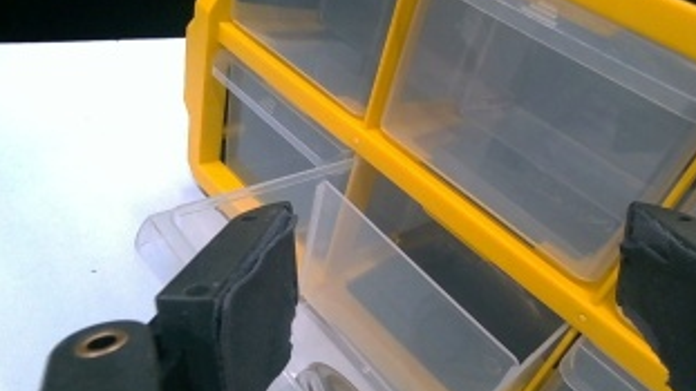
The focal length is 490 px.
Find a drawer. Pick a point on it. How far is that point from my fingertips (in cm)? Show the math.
Where the fingertips would meet: at (456, 229), depth: about 11.2 cm
Drawer: at (556, 112), depth: about 16.4 cm
Ahead = object depth - fingertip depth = 16.4 - 11.2 = 5.2 cm
Right of the fingertips: about 3.8 cm
Down from the fingertips: about -3.6 cm
Total distance = sqrt(ahead^2 + right^2 + down^2) = sqrt(5.2^2 + 3.8^2 + (-3.6)^2) = 7.4 cm
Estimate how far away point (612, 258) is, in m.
0.165
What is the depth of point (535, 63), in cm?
16.5
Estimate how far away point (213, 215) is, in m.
0.179
